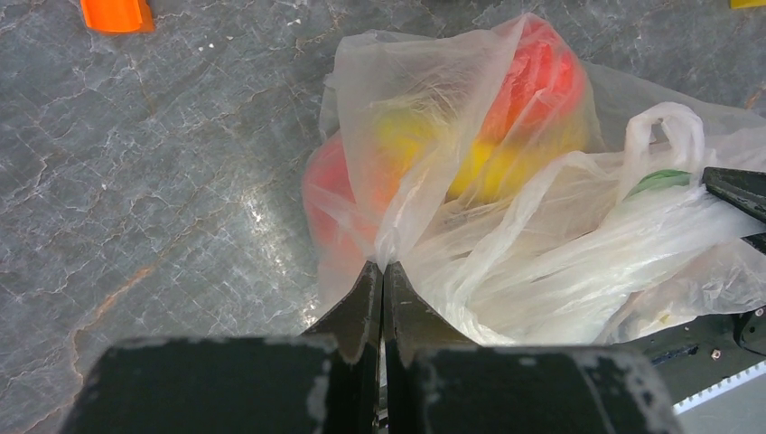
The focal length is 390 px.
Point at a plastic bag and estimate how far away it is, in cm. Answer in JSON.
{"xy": [533, 253], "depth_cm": 17.1}
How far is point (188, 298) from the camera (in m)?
0.29
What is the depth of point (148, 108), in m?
0.26
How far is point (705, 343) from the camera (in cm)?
37.0
